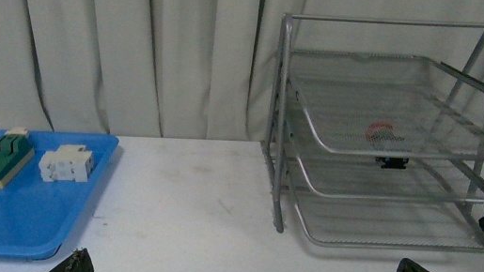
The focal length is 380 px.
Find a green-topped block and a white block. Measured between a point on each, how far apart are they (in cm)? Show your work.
Green-topped block: pixel (1, 159), depth ≈ 62.0 cm
White block: pixel (66, 163), depth ≈ 60.1 cm
Offset in the image plane ≈ 11.6 cm
Depth offset = 62.0 − 60.1 = 1.9 cm
Straight-line distance = √(offset in the image plane² + depth offset²) = √(11.6² + 1.9²) = 11.8 cm
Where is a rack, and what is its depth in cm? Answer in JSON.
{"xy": [283, 114], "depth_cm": 49.5}
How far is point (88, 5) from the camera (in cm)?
60.4
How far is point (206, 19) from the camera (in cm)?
61.3
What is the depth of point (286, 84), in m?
0.481
